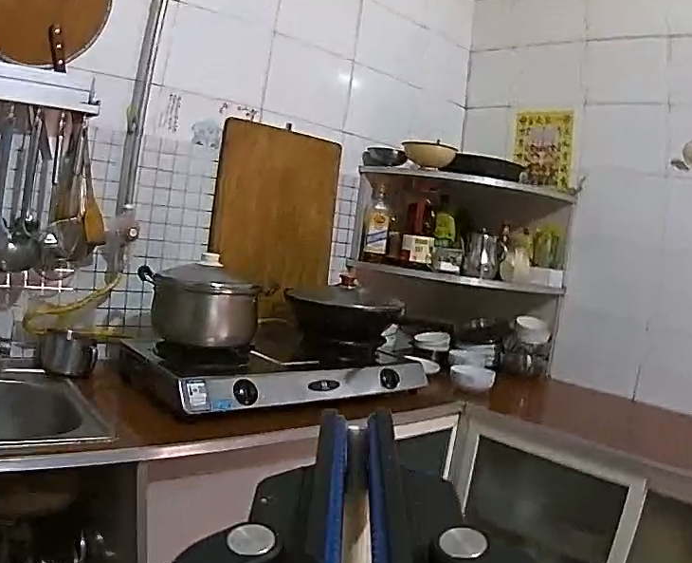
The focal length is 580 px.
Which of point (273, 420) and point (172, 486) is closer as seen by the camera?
point (172, 486)

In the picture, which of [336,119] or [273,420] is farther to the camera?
[336,119]

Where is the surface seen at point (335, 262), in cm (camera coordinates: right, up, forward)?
(-3.6, 6.4, 195.6)

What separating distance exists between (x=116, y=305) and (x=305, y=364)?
53.4cm

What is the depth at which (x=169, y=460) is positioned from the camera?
1031 millimetres

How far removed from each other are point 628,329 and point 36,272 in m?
1.759

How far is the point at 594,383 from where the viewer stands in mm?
1853

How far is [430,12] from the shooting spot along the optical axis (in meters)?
2.115

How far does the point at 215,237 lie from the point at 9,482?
0.923 m

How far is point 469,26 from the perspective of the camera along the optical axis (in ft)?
7.475

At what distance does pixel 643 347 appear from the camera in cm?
173.0

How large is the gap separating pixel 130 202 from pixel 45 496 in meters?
0.783

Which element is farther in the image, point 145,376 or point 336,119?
point 336,119

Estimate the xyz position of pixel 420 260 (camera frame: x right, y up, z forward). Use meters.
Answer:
(0.243, 0.069, 1.907)

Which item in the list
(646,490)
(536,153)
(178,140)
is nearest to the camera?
(646,490)

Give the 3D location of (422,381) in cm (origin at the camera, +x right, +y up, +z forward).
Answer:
(20.2, -26.4, 153.5)

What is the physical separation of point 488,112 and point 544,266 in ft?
2.285

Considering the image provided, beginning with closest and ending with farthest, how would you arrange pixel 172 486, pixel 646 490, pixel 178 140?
pixel 172 486
pixel 646 490
pixel 178 140

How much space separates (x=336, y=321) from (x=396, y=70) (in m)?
1.044

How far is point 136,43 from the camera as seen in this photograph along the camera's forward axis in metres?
1.394

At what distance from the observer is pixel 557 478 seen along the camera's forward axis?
1346 millimetres

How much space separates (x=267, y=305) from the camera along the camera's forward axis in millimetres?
1713

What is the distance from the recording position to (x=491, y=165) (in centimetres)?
186.4
